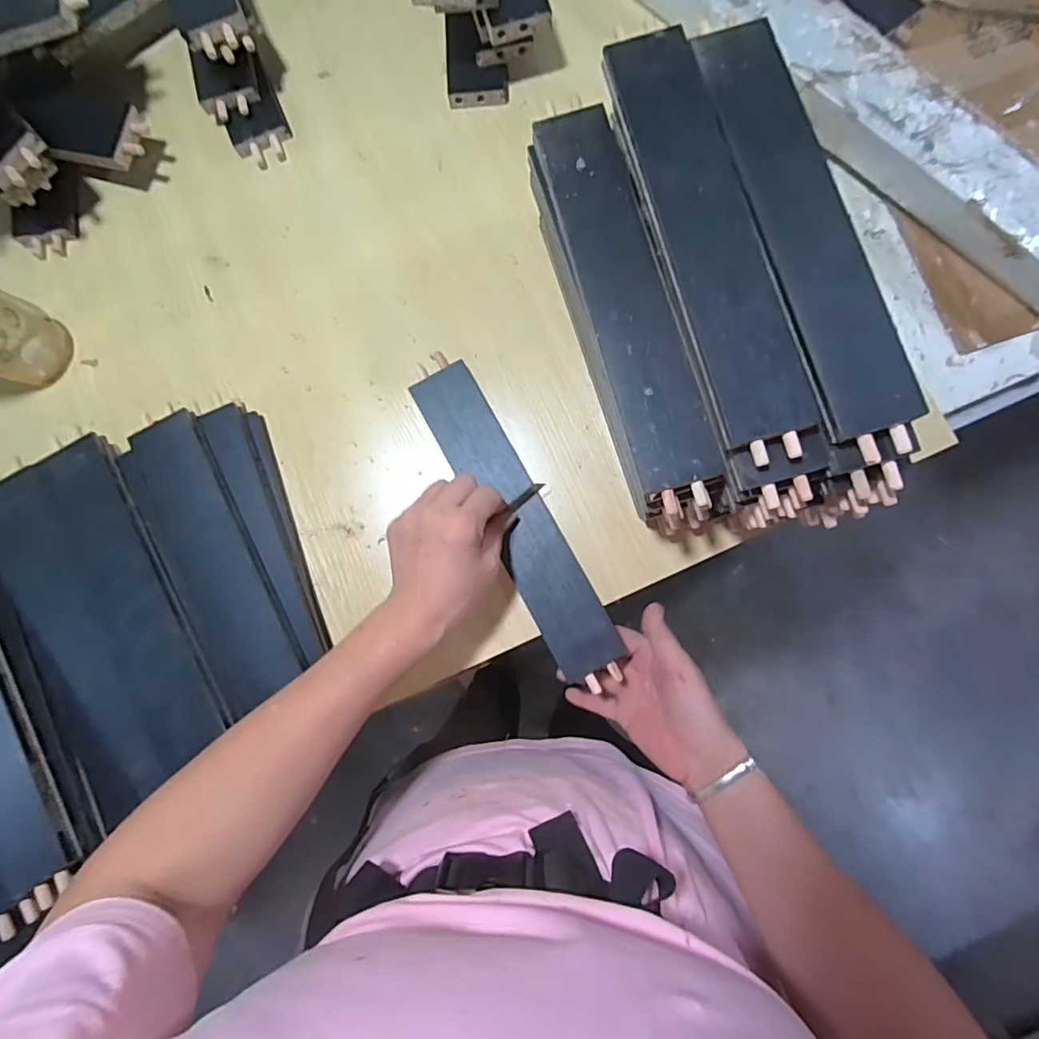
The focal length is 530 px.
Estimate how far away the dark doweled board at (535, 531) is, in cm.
45.0
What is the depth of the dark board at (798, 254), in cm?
33.7
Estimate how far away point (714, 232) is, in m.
0.33
